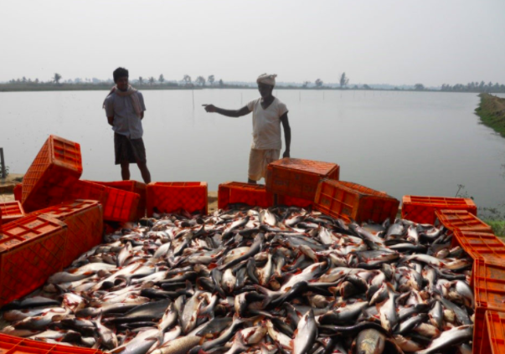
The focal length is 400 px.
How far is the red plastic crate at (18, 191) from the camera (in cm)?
642.2
